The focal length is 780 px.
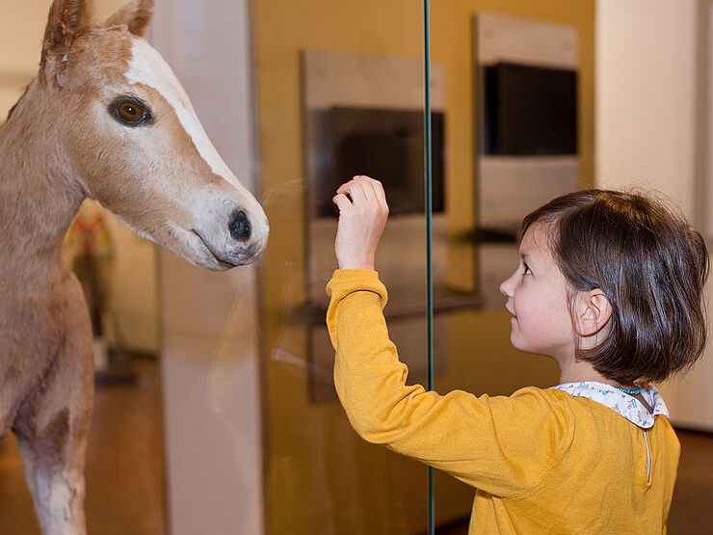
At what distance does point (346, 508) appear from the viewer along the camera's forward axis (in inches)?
41.5

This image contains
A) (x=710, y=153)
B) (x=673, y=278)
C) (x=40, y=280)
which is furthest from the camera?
(x=710, y=153)

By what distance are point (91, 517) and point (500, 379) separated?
2.41 ft

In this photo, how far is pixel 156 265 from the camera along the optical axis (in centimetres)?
80

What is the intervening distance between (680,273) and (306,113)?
17.6 inches

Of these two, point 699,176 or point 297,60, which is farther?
point 699,176

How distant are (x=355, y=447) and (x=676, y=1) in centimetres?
167

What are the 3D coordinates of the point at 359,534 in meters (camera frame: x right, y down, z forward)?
(0.00, 0.37, 1.08)

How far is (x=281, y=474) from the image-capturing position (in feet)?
3.07

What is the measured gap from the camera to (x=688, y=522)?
6.94ft

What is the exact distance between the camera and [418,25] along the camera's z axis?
0.96m

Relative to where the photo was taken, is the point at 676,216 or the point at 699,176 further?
the point at 699,176

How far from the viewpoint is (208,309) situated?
0.84 metres

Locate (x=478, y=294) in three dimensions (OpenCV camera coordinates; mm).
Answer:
(226, 50, 1456)

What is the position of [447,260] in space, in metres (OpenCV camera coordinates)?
(0.16, -0.01, 1.38)

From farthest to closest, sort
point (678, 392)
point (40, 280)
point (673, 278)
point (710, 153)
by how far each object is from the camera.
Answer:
point (678, 392)
point (710, 153)
point (673, 278)
point (40, 280)

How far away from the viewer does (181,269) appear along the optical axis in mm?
807

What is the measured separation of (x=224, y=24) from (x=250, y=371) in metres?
0.38

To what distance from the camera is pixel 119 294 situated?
0.78m

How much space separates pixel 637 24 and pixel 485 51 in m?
1.04

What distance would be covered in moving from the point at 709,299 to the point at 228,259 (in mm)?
1536

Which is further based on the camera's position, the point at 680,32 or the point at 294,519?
the point at 680,32

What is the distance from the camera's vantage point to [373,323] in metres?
0.74
